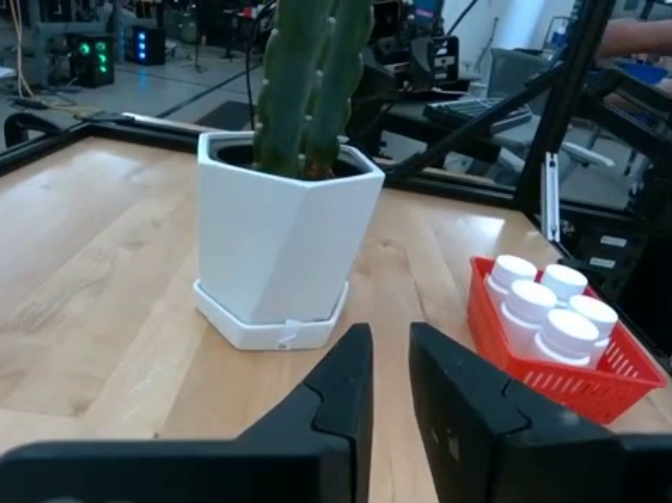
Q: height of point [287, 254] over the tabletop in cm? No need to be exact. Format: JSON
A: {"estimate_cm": 9}
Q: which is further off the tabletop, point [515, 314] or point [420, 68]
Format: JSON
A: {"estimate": "point [420, 68]"}
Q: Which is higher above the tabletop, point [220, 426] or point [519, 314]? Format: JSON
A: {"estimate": "point [519, 314]"}
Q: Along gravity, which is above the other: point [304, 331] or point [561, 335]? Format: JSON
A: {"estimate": "point [561, 335]"}
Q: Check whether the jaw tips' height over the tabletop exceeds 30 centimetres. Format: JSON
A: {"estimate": false}
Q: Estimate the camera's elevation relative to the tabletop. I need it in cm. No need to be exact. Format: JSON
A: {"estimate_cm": 23}
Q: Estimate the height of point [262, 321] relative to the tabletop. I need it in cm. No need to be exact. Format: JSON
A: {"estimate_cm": 3}
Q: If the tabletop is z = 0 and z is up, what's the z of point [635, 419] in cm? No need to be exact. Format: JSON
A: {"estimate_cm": 0}
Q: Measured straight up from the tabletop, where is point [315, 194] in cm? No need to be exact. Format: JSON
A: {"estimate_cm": 13}
